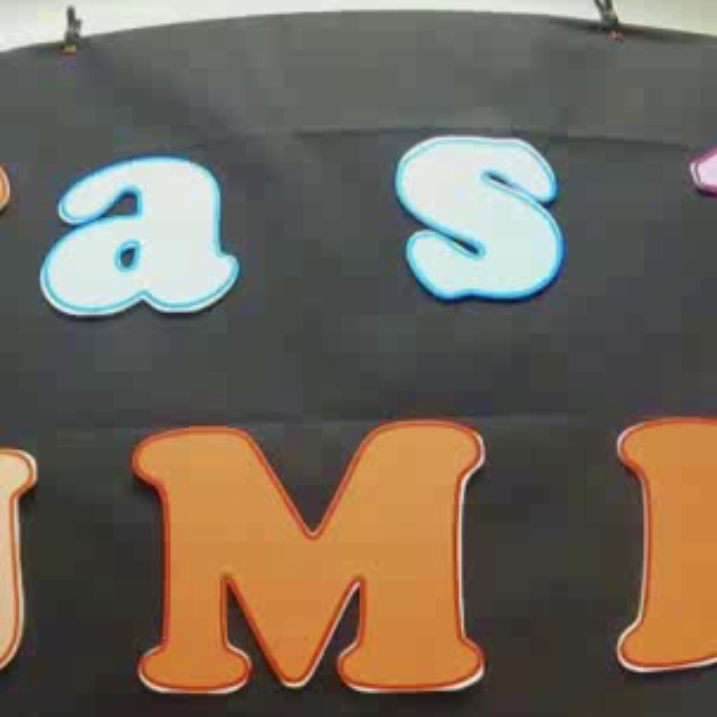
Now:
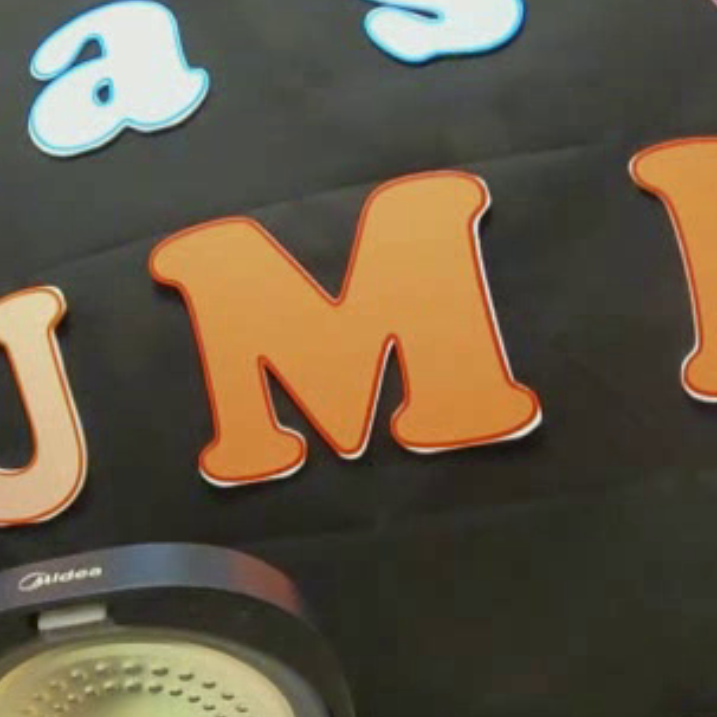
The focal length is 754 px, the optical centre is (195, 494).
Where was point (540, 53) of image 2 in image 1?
[566, 307]
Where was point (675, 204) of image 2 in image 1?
[651, 482]
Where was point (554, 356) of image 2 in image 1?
[506, 615]
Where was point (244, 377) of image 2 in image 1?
[204, 590]
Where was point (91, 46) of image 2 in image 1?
[127, 199]
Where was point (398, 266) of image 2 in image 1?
[381, 511]
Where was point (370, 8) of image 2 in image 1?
[416, 229]
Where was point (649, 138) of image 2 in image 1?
[644, 412]
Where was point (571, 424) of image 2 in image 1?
[505, 678]
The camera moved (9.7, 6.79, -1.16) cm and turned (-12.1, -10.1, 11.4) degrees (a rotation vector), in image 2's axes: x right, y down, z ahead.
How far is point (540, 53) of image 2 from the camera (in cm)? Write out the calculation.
Match in image 1: (566, 307)
Lens distortion: too large to triangulate
Estimated depth ≈ 59.0 cm
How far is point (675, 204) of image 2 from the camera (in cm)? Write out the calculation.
Match in image 1: (651, 482)
Lens distortion: too large to triangulate
Estimated depth ≈ 58.0 cm
